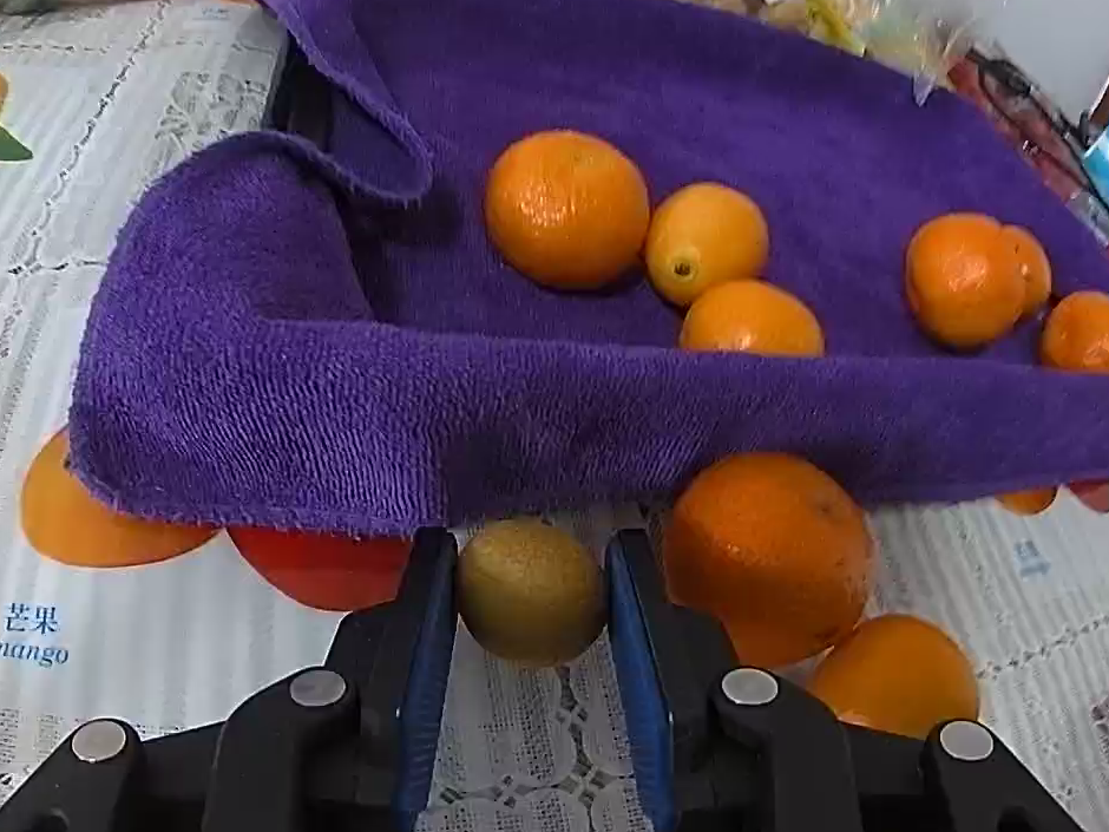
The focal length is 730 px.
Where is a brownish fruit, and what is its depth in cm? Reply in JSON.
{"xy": [530, 591], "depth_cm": 10.5}
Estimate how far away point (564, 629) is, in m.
0.105
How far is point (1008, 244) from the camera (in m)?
0.189
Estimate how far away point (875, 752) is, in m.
0.068
